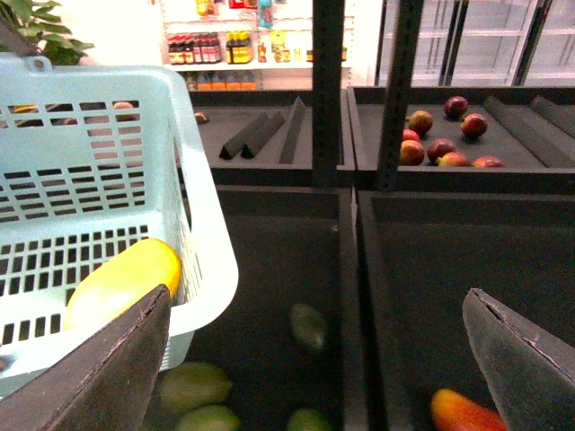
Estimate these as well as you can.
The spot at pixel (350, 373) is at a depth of forty-four centimetres.
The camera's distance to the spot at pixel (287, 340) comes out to fifty-five centimetres.
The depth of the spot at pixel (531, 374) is eight centimetres.
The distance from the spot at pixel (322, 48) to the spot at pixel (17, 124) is forty-seven centimetres.
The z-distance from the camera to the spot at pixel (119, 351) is seven centimetres.
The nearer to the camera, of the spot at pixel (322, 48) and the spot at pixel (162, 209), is the spot at pixel (162, 209).
